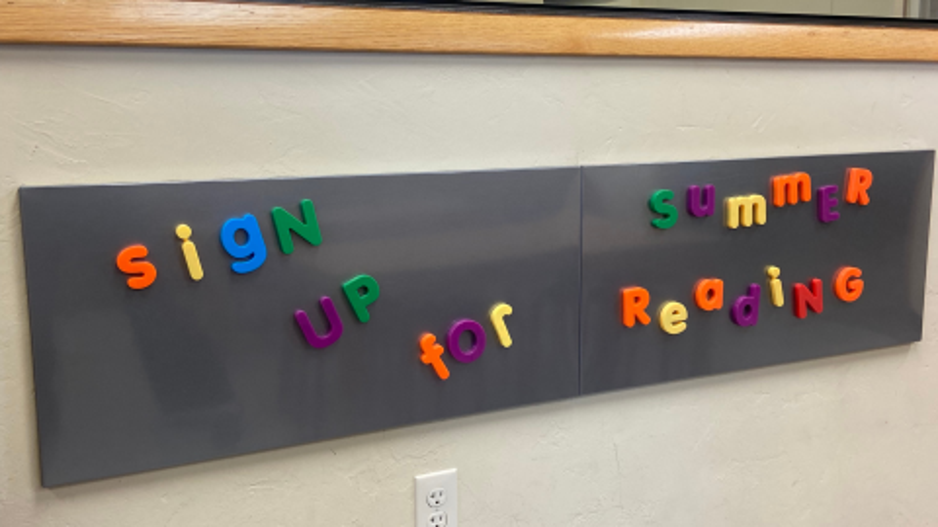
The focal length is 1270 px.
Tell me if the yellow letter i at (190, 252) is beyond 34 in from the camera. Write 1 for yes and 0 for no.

1

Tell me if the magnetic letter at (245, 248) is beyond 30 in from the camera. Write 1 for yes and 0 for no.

1

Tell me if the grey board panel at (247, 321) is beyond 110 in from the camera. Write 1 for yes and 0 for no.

0

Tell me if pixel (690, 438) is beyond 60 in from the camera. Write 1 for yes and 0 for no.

1

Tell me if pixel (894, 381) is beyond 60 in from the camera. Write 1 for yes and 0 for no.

1

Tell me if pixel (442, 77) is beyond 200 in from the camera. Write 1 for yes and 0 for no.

0

